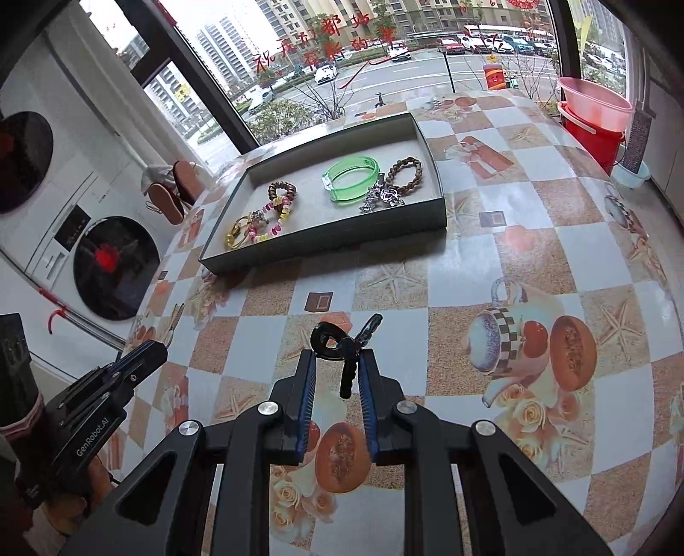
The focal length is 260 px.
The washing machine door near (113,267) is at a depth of 88.4 centimetres.
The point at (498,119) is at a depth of 26.4 centimetres.
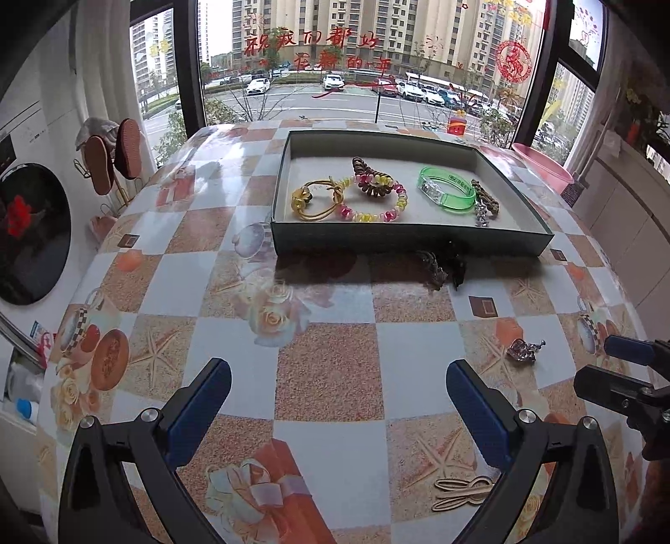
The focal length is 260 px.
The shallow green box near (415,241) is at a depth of 20.2 centimetres.
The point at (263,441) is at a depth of 12.2 centimetres.
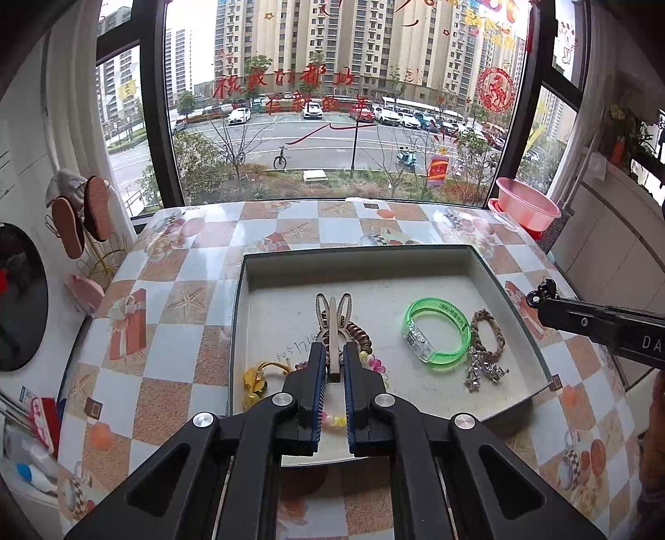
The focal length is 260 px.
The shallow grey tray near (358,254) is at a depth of 28.6 centimetres.
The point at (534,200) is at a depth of 102.2 centimetres.
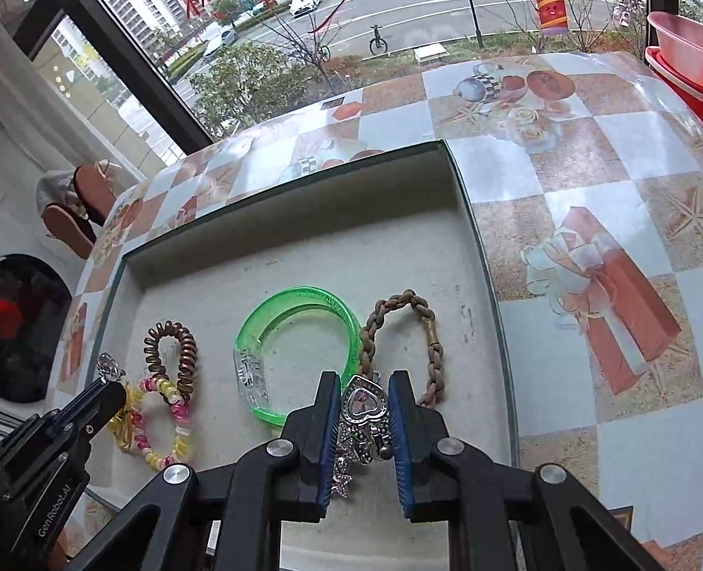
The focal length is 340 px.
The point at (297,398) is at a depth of 16.9 centimetres.
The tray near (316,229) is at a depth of 22.0 centimetres.
